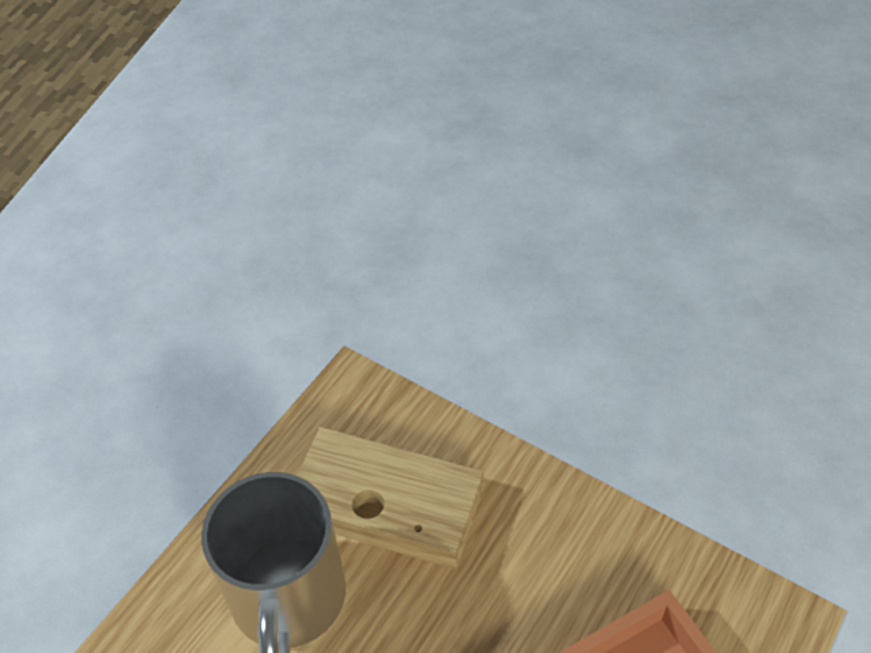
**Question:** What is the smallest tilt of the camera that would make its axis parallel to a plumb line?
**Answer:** ~38 degrees.

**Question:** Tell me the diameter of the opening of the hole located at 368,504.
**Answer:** ~2 centimetres.

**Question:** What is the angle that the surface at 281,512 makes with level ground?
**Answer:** ~90 degrees.

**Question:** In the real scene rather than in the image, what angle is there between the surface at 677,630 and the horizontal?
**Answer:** ~86 degrees.

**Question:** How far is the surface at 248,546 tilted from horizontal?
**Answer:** ~90 degrees.

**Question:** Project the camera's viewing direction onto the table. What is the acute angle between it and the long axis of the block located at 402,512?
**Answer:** ~70 degrees.

